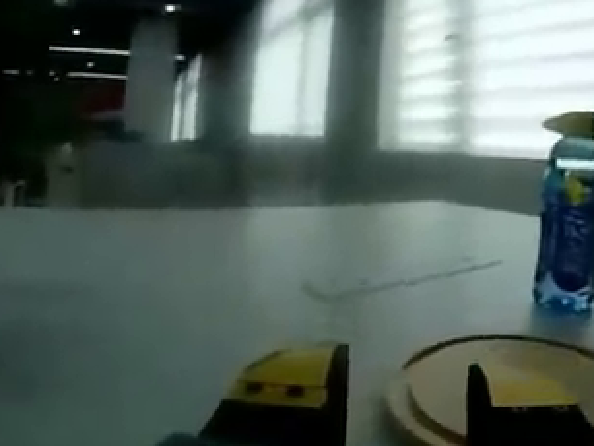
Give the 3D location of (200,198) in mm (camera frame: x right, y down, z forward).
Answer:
(-255, -57, 1058)

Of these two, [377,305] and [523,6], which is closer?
[377,305]

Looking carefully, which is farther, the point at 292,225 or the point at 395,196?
the point at 395,196

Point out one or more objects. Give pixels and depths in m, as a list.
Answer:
- white table [96, 307]: 0.372 m
- round wooden cover [437, 394]: 0.225 m
- Mizone bottle [571, 233]: 0.334 m

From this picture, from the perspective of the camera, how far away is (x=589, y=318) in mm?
321

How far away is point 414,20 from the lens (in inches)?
78.33

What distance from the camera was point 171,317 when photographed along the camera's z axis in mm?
370

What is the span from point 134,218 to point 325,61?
237.2 cm

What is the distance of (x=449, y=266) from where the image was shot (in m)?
0.54

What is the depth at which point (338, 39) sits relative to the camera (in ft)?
8.80

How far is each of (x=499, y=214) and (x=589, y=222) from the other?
0.73m

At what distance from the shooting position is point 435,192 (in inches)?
75.53

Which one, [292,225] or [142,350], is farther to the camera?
[292,225]

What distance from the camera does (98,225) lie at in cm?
75.4

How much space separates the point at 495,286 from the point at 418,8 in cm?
199.5

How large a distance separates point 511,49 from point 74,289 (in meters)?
1.74

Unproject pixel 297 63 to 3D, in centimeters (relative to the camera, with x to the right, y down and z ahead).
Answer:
(-3.4, -131.5, 324.2)

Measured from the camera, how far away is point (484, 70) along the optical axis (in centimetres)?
159.1
